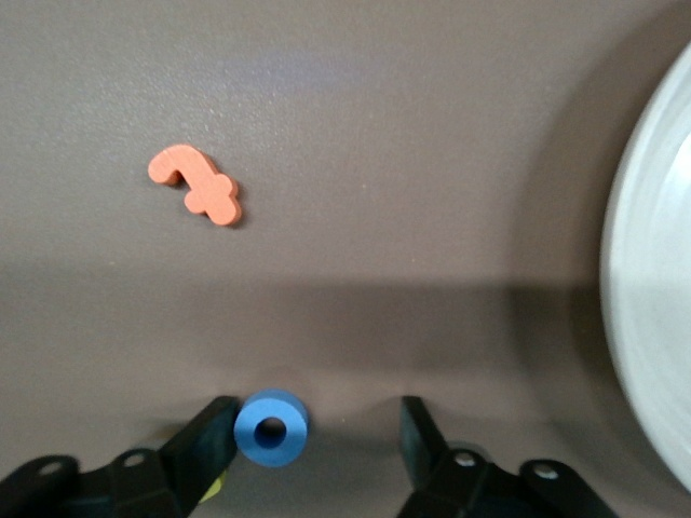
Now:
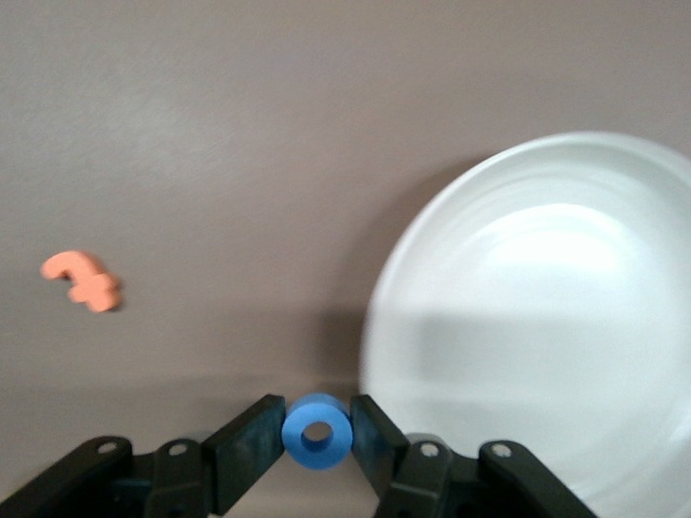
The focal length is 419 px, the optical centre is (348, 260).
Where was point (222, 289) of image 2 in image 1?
[375, 191]
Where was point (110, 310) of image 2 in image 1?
[233, 224]
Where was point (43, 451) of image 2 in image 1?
[163, 405]
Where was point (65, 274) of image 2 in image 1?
[177, 176]
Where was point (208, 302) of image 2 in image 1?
[357, 210]
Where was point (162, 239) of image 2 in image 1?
[294, 126]
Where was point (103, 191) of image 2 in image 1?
[216, 67]
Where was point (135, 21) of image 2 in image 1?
out of view
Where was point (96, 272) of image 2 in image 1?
[214, 172]
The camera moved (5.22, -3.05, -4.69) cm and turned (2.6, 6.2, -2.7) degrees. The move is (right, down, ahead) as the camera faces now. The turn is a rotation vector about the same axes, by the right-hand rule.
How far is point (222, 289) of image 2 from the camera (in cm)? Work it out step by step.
Same point in image 1: (375, 191)
Lens distortion: small
With the camera's turn undone = (375, 191) rotated by (-2.6, -6.2, 2.7) degrees = (332, 211)
Shift in x = 332 − 222 = 110 px
Pixels from centre = 332 − 348 = -16 px
Depth = (focal length × move right − pixels from centre × move ahead) ÷ shift = (419 × 5.22 − (-16) × (-4.69)) ÷ 110 = (2187.18 − 75.04) ÷ 110 = 2112.14 ÷ 110 = 19.2 cm
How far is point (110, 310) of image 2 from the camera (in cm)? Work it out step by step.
Same point in image 1: (233, 224)
Lens distortion: small
With the camera's turn undone = (233, 224) rotated by (-2.6, -6.2, 2.7) degrees = (184, 235)
Shift in y = 235 − 310 = -75 px
Pixels from centre = 235 − 260 = -25 px
Depth = (focal length × move down − pixels from centre × move ahead) ÷ shift = (419 × (-3.05) − (-25) × (-4.69)) ÷ (-75) = (-1277.95 − 117.25) ÷ (-75) = -1395.2 ÷ (-75) = 18.6 cm
